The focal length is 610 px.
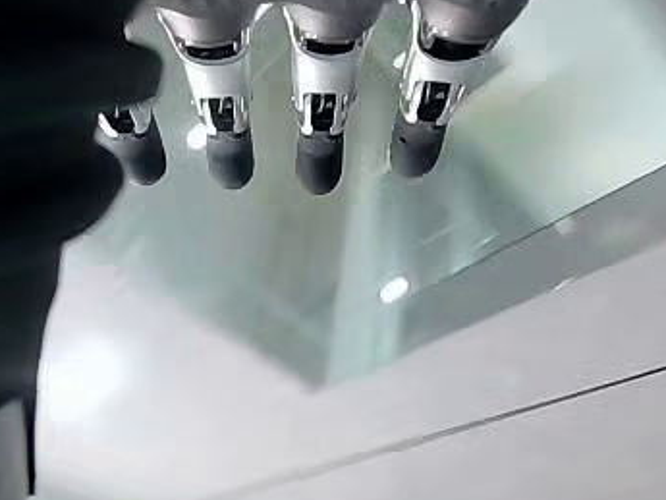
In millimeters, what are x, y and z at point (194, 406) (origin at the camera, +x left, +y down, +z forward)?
(240, 270, 1018)

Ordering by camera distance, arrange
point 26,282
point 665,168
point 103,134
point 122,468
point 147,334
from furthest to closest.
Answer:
point 122,468, point 147,334, point 665,168, point 103,134, point 26,282

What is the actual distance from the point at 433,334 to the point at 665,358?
0.874 ft

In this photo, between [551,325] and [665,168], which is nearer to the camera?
[665,168]

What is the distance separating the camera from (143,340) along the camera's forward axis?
2.989ft

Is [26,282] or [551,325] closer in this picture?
[26,282]

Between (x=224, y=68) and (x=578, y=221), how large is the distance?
21.02 inches

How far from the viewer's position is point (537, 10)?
1.758ft

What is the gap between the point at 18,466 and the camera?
0.334 feet

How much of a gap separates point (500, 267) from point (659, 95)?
0.224 metres

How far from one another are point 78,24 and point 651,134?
614 mm

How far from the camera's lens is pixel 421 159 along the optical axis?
9.02 inches

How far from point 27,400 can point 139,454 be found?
47.83 inches

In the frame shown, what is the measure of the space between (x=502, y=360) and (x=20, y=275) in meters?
0.804

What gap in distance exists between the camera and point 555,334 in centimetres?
76.7

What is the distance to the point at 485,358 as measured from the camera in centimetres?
81.5

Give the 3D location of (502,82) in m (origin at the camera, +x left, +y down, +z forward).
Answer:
(-0.146, -0.144, 0.576)

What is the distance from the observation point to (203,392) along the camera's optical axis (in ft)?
3.222

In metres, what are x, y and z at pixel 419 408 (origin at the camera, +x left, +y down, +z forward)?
(-0.131, 0.239, 0.915)

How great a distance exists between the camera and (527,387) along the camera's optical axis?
33.19 inches

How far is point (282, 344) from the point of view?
0.867 meters

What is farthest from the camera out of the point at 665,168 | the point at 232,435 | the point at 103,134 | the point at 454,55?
the point at 232,435
